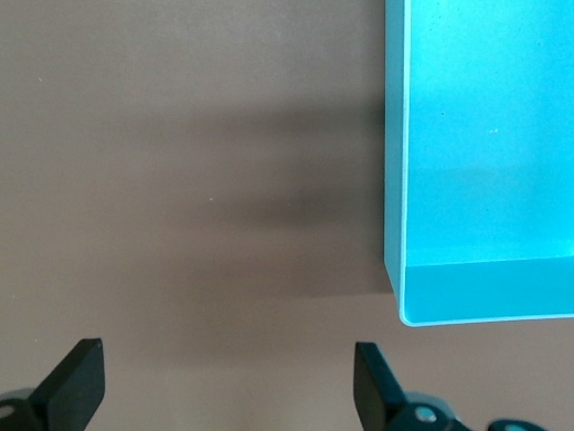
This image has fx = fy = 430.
<question>Determine the lateral and vertical displacement of the end effector required to align it with the blue box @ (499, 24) in the gripper's frame.
Options: left: 9.6 inches, up: 7.8 inches | right: 9.6 inches, up: 7.8 inches | left: 9.6 inches, down: 7.8 inches | right: 9.6 inches, down: 7.8 inches</question>
<answer>right: 9.6 inches, up: 7.8 inches</answer>
<question>Depth reading at the blue box?
Options: 16.2 inches | 26.6 inches</question>
<answer>16.2 inches</answer>
